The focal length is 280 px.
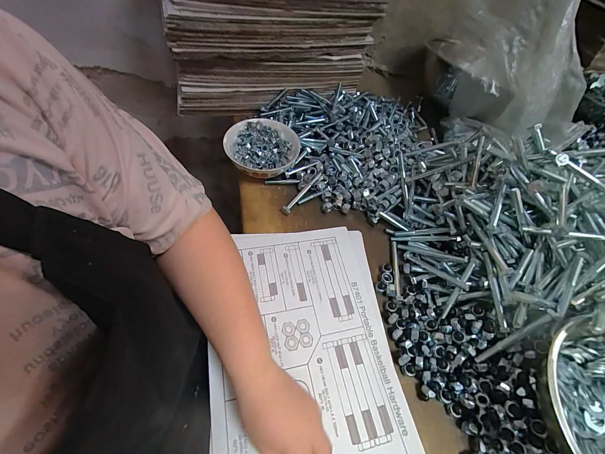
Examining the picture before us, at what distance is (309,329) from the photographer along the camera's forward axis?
1.213 ft

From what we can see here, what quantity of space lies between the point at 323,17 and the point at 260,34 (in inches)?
5.05

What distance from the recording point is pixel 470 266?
0.389 m

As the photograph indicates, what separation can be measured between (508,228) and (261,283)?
1.173 feet

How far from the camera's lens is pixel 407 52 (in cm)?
89.6

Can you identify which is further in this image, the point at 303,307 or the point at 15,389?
the point at 303,307

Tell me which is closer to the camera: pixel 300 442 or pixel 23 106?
pixel 23 106

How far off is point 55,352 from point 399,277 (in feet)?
1.366

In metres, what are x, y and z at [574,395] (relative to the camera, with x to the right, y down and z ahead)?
(0.282, 0.175, 0.289)

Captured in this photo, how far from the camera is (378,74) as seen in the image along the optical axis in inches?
31.40

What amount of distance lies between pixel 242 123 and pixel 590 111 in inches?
33.46

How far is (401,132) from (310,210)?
26.8cm

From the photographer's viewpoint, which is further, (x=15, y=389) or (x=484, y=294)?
(x=484, y=294)

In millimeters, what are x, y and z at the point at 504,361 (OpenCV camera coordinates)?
(248, 165, 342)

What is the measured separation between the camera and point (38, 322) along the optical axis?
0.137 m

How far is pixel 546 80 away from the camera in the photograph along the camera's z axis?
0.501 meters

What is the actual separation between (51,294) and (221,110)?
518 mm

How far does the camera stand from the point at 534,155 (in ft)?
1.342

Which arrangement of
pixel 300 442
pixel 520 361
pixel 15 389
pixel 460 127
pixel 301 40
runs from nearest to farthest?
pixel 15 389
pixel 300 442
pixel 520 361
pixel 301 40
pixel 460 127

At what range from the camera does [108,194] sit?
0.651 feet

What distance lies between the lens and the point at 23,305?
5.15 inches

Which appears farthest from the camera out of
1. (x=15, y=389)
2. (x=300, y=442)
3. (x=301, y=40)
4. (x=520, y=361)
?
(x=301, y=40)

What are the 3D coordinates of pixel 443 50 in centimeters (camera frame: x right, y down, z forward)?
(37.4, -46.6, 73.5)
